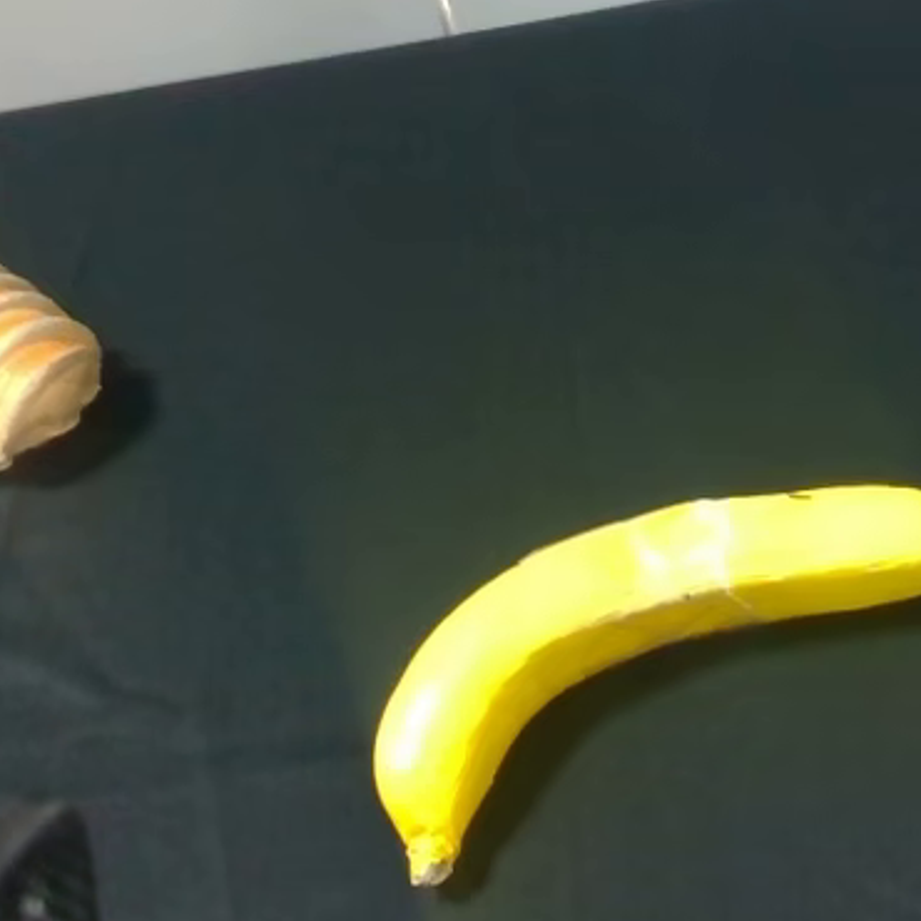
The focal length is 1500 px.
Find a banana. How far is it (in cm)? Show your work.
Location: (663, 588)
Opposite edges: (374, 782), (889, 485)
Apparent size = √((889 - 374)² + (782 - 485)²) = 595 px
Real size ≈ 16.7 cm
Distance = focal length · real size / apparent size = 1500 · 16.7 / 595 = 42.1 cm
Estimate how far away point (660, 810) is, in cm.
41.2
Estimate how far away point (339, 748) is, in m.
0.440
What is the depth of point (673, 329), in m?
0.538
